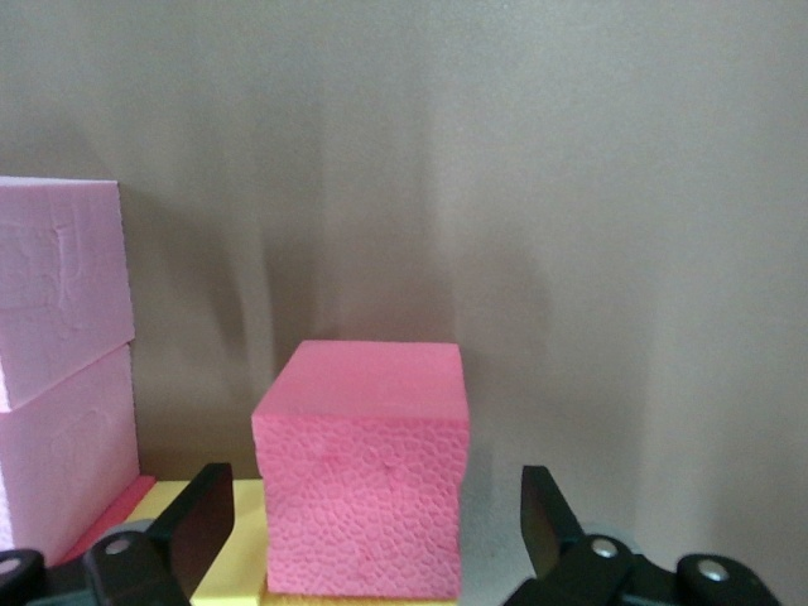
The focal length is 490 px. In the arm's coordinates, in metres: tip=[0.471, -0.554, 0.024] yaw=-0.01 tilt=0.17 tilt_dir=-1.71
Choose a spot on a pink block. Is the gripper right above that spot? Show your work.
Pink block: pixel (359, 467)
Spot straight below the gripper: (377, 493)
Offset right in the image ≈ -0.002 m
Offset up in the image ≈ 0.027 m
Image right, in the arm's axes = (cos(yaw), sin(yaw)) = (cos(-0.01), sin(-0.01)) = (1.000, -0.010)
Image up, in the arm's axes = (-sin(yaw), cos(yaw)) = (0.010, 1.000)
Move = offset right × image right + offset up × image up = -0.002 × (1.000, -0.010) + 0.027 × (0.010, 1.000) = (-0.002, 0.027) m
New position = tip + move = (0.471, -0.554) + (-0.002, 0.027) = (0.469, -0.527) m
Distance to move = √((-0.002)² + 0.027²) = 0.027 m
Lined up (within 0.02 m)? 0.027 ≥ 0.02, so no
